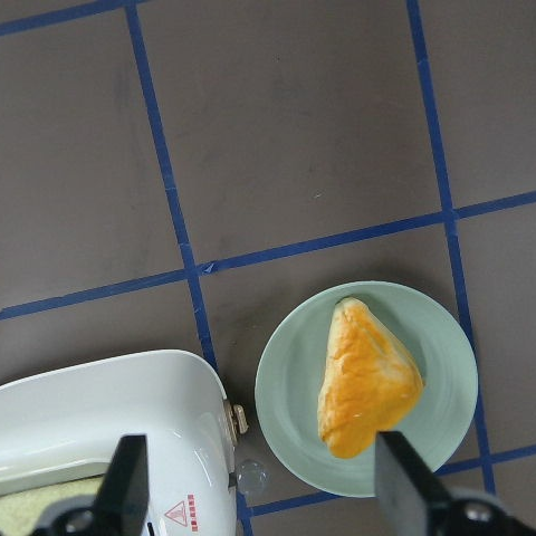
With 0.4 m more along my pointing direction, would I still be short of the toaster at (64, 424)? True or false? false
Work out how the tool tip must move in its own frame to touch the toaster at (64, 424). 11.4 cm left, 5.8 cm down, 16.9 cm forward
